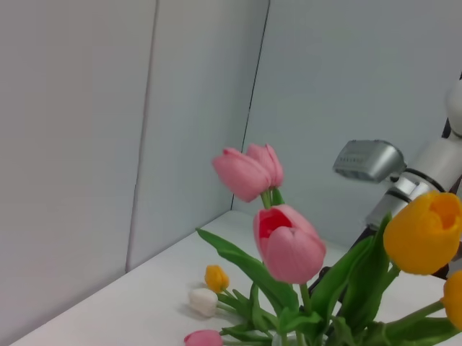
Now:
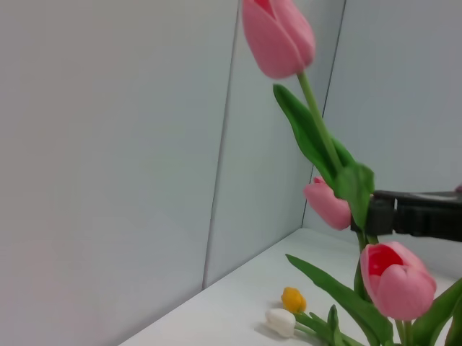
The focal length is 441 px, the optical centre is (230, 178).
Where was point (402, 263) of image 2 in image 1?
[291, 225]
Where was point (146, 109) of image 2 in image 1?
[56, 81]
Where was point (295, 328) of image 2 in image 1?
[217, 307]
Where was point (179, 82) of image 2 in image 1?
[94, 54]
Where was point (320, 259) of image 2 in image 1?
[246, 240]
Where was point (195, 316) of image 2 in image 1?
[115, 299]
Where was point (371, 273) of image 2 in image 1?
[261, 236]
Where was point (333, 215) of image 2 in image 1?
[241, 187]
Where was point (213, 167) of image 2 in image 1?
[135, 146]
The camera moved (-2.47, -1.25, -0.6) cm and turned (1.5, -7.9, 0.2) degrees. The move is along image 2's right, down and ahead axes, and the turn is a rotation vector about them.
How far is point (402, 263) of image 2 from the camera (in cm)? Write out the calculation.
Match in image 1: (291, 225)
Lens distortion: small
With the camera's turn undone = (291, 225) rotated by (-1.5, 7.9, -0.2) degrees = (355, 238)
Parallax in x = 355 - 402 = -47 px
Pixels from centre = 355 - 230 = 125 px
Depth = (focal length × move right - pixels from centre × move ahead) / parallax = (441 × (-2.47) - 125 × (-0.6)) / (-47) = (-1089.27 - (-75)) / (-47) = -1014.27 / (-47) = 21.6 cm
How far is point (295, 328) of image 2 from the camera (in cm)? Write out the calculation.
Match in image 1: (217, 307)
Lens distortion: small
With the camera's turn undone = (217, 307) rotated by (-1.5, 7.9, -0.2) degrees = (279, 320)
Parallax in x = 279 - 295 = -16 px
Pixels from centre = 279 - 230 = 49 px
Depth = (focal length × move right - pixels from centre × move ahead) / parallax = (441 × (-2.47) - 49 × (-0.6)) / (-16) = (-1089.27 - (-29.4)) / (-16) = -1059.87 / (-16) = 66.2 cm
